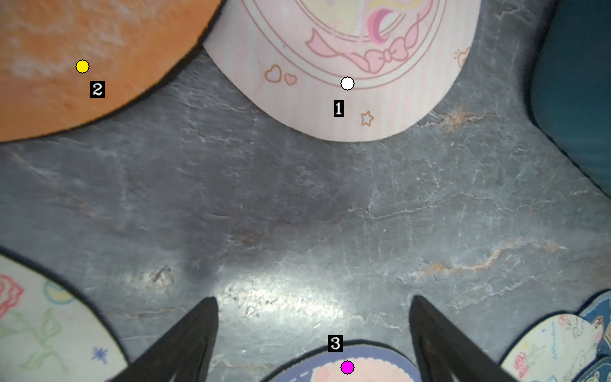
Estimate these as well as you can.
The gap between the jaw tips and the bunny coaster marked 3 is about 8.3 cm.
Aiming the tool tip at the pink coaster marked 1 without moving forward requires 2.2 cm to the right and 8.3 cm up.
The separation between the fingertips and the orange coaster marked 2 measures 12.8 cm.
